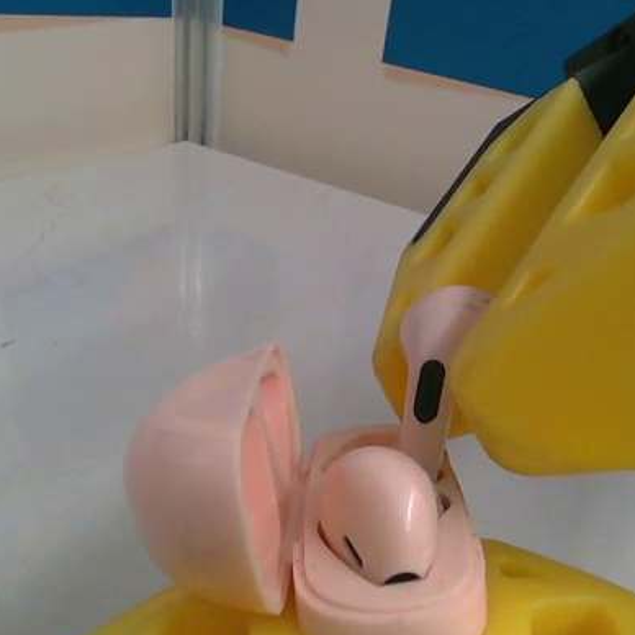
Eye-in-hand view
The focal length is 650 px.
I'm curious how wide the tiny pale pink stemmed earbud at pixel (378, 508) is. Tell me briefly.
My estimate is 1.3cm.
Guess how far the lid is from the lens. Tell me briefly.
Around 6.2cm.
